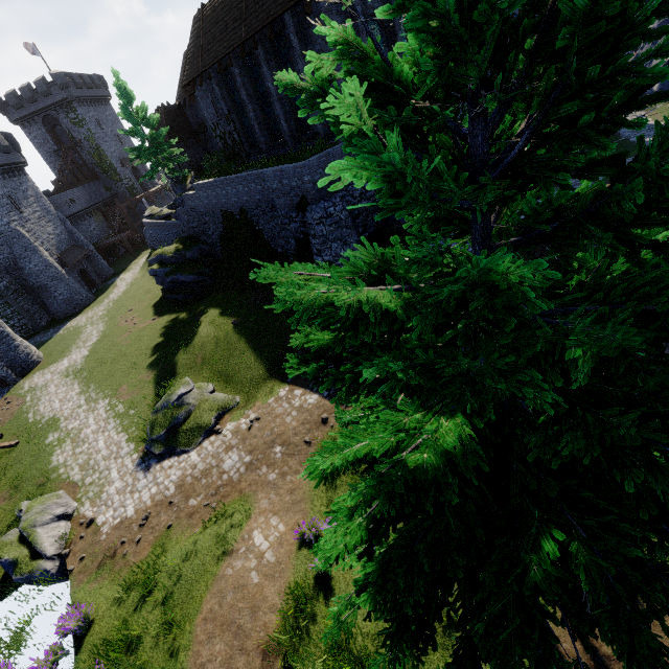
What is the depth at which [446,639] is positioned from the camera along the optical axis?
678 centimetres

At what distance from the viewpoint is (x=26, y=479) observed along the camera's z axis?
1590 centimetres

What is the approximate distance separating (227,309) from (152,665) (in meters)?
17.0

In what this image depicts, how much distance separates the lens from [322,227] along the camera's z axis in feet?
54.9

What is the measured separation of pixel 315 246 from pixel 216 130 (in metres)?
17.2

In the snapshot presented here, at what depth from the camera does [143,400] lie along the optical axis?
18.4 m

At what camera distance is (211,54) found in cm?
2188

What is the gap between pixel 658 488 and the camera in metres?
2.03

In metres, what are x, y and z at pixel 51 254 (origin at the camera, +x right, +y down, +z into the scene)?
(-30.27, -8.56, 35.81)

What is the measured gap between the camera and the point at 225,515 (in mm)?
11109

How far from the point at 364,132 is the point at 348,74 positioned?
1.31ft

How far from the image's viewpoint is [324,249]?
17156mm

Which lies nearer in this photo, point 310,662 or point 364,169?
point 364,169

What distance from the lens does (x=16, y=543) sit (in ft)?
39.3

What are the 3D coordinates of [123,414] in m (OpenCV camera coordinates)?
(-11.29, 4.28, 17.92)

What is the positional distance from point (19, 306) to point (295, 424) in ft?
118

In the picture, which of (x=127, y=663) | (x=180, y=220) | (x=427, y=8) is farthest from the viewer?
(x=180, y=220)

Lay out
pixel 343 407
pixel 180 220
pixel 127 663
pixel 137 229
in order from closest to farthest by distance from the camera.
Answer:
pixel 127 663 → pixel 343 407 → pixel 180 220 → pixel 137 229

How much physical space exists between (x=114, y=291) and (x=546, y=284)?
45015mm

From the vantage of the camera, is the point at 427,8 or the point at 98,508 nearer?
the point at 427,8

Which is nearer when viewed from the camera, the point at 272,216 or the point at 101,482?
the point at 101,482

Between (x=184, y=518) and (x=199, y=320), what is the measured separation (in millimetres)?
13930

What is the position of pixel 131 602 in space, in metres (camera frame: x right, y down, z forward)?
(-5.83, 7.69, 9.59)
